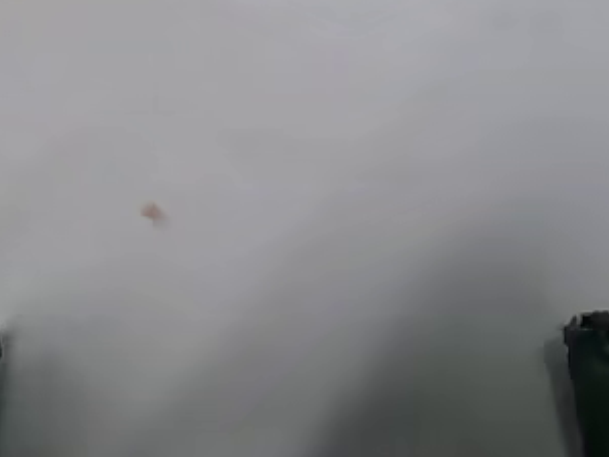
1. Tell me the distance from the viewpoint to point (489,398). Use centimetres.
~10 cm.
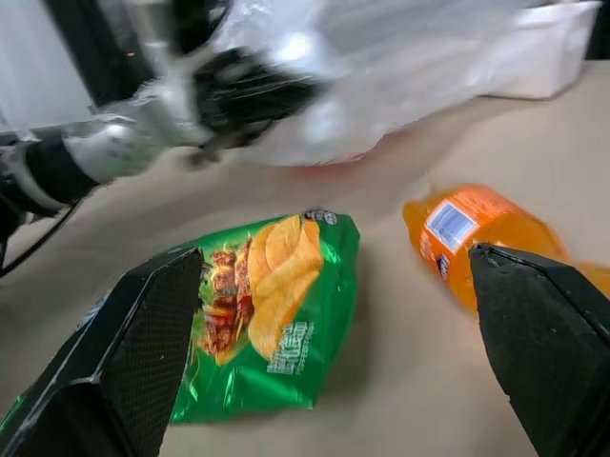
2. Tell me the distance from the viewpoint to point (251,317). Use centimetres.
~18 cm.
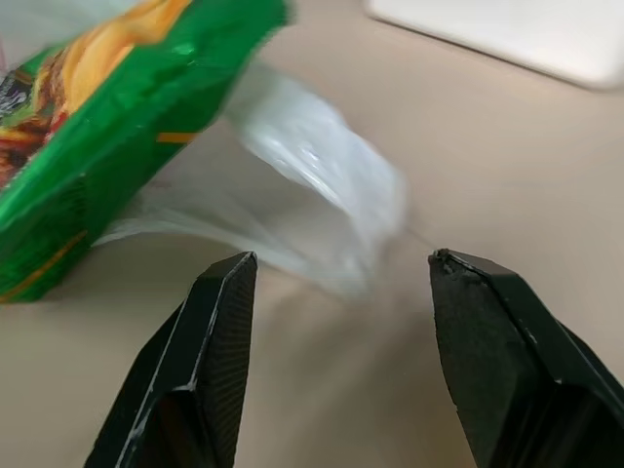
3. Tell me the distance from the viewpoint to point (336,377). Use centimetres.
~10 cm.
